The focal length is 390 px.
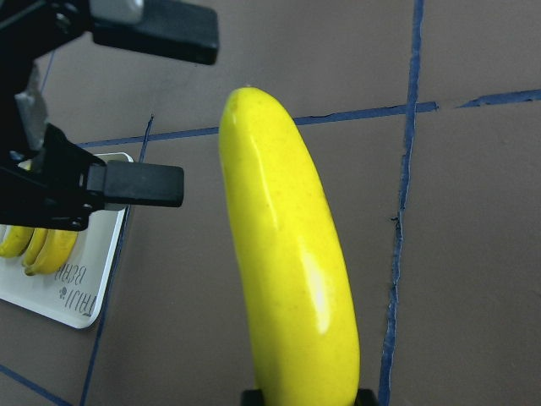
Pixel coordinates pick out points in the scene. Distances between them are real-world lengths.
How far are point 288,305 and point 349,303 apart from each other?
2.3 centimetres

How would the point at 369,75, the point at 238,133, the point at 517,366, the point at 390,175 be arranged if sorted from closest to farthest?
the point at 238,133
the point at 517,366
the point at 390,175
the point at 369,75

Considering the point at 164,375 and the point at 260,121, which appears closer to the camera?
the point at 260,121

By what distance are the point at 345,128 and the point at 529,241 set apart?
0.201 m

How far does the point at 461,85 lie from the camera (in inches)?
14.39

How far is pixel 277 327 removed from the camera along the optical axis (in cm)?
12.9

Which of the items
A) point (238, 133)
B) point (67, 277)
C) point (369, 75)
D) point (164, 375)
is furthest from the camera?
point (67, 277)

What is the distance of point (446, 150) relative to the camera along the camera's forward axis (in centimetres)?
35.7

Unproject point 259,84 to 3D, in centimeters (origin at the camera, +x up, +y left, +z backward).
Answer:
(15.3, 1.6, -50.7)

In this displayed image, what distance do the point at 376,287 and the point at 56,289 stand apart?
20.64 inches

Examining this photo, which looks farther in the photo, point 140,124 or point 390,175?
point 140,124

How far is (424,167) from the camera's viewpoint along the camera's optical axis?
0.364 meters

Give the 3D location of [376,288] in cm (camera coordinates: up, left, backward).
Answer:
(-7.9, -9.6, -35.8)

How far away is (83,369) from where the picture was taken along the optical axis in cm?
54.7

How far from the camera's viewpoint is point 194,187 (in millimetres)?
522

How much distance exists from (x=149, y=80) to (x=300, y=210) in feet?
1.920

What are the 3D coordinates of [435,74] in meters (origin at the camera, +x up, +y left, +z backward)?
(0.124, -0.160, -0.382)

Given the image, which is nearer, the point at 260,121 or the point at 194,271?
the point at 260,121

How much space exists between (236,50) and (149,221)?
27.0 centimetres

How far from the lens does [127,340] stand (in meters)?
0.515

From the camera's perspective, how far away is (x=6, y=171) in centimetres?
19.9

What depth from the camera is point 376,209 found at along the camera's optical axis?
1.240 feet

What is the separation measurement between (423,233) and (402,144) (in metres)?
0.091
